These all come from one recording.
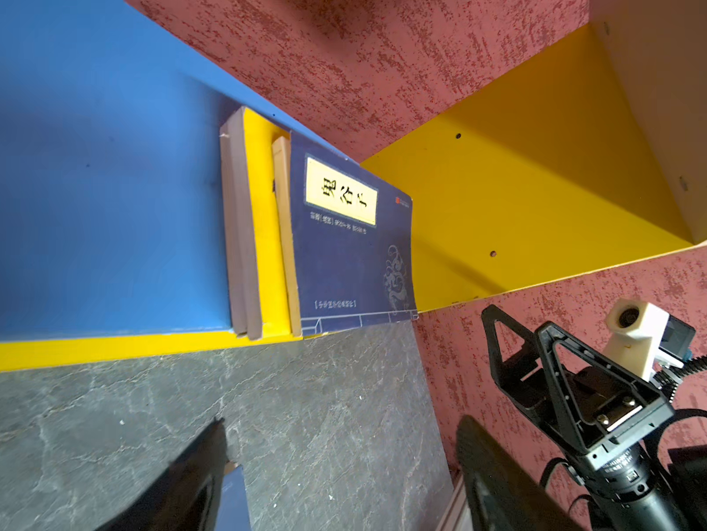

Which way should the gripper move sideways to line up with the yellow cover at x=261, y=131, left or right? left
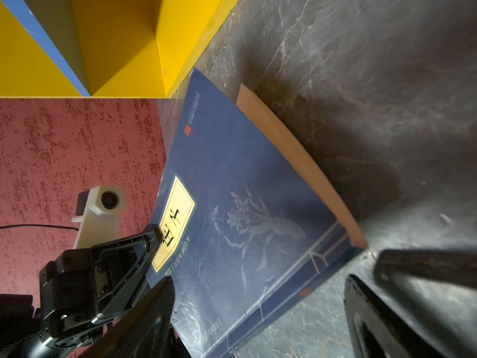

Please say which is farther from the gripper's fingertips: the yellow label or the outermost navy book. the yellow label
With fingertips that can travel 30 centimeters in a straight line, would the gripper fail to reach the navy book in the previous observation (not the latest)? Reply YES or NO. NO
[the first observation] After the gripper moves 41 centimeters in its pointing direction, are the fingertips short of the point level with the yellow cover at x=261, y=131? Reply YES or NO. NO
